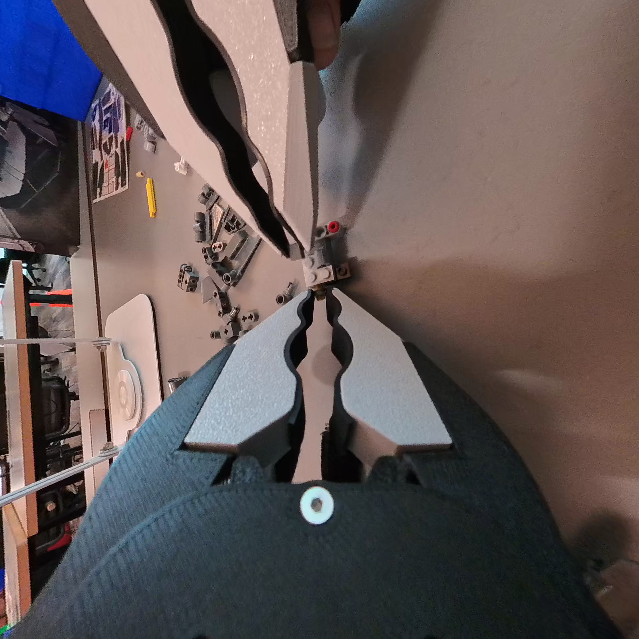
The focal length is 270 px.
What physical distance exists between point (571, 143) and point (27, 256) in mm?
6481

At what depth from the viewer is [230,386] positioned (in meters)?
0.078

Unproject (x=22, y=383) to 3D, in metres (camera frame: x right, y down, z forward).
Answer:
(-1.310, 0.284, 1.182)

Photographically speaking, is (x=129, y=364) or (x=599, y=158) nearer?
(x=599, y=158)

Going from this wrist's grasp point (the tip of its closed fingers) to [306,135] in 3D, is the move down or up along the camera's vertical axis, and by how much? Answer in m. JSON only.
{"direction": "up", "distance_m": 0.048}

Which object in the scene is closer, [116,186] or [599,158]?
[599,158]

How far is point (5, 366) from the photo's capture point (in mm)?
1501

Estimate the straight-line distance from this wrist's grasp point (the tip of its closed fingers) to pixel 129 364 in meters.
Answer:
0.298

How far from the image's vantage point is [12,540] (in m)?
1.175

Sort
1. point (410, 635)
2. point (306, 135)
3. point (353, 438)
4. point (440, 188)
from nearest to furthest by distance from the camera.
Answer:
1. point (410, 635)
2. point (353, 438)
3. point (306, 135)
4. point (440, 188)

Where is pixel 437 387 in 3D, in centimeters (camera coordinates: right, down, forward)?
(3.4, 2.0, 7.8)

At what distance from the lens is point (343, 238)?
0.486ft

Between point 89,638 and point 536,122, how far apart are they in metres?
0.170

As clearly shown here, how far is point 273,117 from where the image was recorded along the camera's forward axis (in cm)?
8.8

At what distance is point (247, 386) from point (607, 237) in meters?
0.124

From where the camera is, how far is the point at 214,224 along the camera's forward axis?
221 millimetres

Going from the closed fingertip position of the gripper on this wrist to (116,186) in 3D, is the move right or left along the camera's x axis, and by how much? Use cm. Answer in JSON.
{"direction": "left", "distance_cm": 27.6}

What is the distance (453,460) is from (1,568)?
3375 mm

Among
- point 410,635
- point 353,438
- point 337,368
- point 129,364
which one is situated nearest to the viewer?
point 410,635

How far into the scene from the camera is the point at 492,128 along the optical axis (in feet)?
0.347

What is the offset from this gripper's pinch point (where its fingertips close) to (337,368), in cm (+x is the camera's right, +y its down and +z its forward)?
(1.0, 4.3, 0.0)

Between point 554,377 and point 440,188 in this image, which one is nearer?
point 554,377

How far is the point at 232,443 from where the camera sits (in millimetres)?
63

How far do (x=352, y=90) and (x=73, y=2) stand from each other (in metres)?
0.114

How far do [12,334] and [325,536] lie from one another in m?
1.925

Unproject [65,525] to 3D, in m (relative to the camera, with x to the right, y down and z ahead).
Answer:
(-2.911, 2.354, 3.071)

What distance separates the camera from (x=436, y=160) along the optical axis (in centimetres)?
11.9
